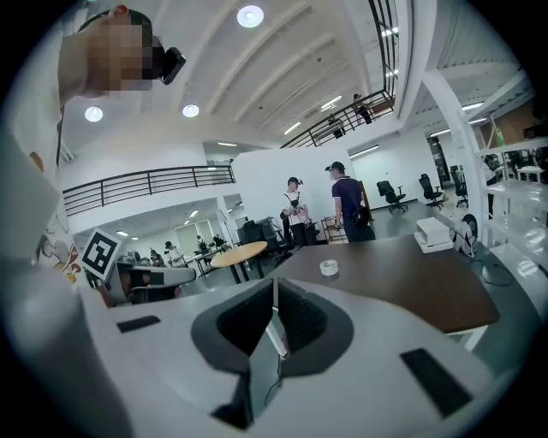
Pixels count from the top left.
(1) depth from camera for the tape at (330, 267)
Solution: 0.72 metres
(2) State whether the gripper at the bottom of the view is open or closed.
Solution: Partly open.
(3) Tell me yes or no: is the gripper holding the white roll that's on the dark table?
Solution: No, the white roll is resting on the table.
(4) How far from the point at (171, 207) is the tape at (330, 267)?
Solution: 4.46 metres
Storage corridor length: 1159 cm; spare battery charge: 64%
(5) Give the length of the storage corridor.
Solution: 1159 cm
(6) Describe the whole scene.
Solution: A gripper is held up in a large, bright indoor space with white walls, a high ceiling and black railings along an upper level. A dark-topped table with a white roll and a white stack on it stands in front, and two people in caps stand beyond it. A person with a blurred face is close by at the upper left, and office chairs and more tables are in the background.
